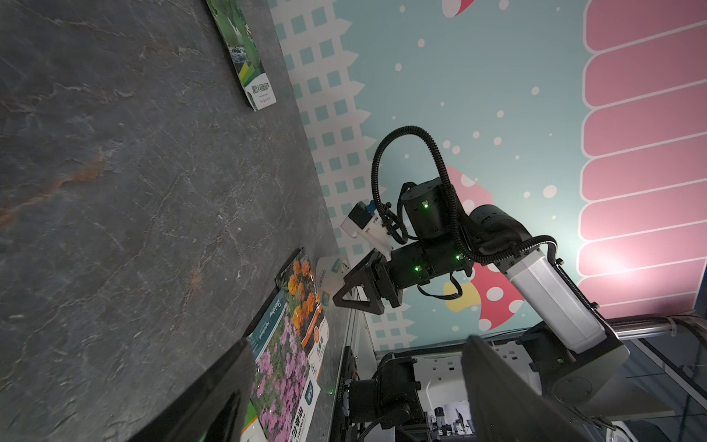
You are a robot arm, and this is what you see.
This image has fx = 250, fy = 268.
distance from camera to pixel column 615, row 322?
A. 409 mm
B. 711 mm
B

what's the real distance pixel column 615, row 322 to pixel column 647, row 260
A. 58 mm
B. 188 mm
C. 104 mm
B

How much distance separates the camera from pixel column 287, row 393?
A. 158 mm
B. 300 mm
B

